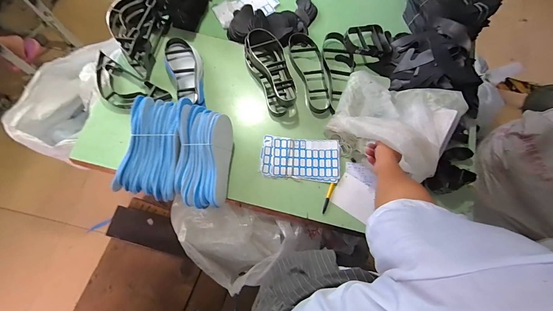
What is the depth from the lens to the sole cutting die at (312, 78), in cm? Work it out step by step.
Edge pixels: (296, 33), (326, 111)
Actual size across the line of sight ≈ 28.4 cm
Size in pixels = √((326 - 296)² + (111 - 33)²) = 84 px
Focal length ≈ 280 px
Distance from the camera = focal length × actual size / size in pixels = 280 × 28.4 / 84 = 94.7 cm
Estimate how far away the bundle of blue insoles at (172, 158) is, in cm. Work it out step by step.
Edge pixels: (116, 170), (227, 193)
Actual size across the line of sight ≈ 32.4 cm
Size in pixels = √((227 - 116)² + (193 - 170)²) = 113 px
Distance from the camera = focal length × actual size / size in pixels = 280 × 32.4 / 113 = 80.3 cm
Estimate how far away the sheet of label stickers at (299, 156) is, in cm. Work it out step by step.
Edge pixels: (260, 156), (339, 162)
Actual size across the line of sight ≈ 24.6 cm
Size in pixels = √((339 - 260)² + (162 - 156)²) = 79 px
Distance from the camera = focal length × actual size / size in pixels = 280 × 24.6 / 79 = 87.2 cm
